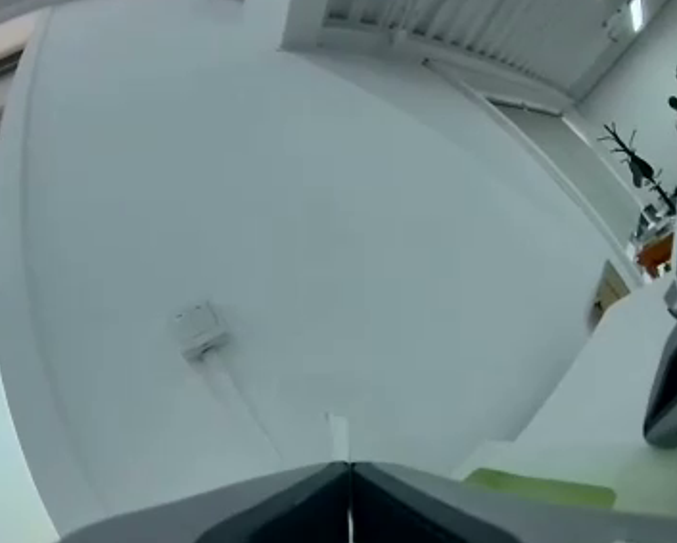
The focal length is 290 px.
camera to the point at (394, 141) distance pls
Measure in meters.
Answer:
1.002
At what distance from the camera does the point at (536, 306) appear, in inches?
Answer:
30.5
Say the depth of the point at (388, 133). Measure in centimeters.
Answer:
102.1
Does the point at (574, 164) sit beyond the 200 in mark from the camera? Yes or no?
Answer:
no
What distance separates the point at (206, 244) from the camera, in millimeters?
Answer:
578
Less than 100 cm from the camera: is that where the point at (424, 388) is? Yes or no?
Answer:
yes
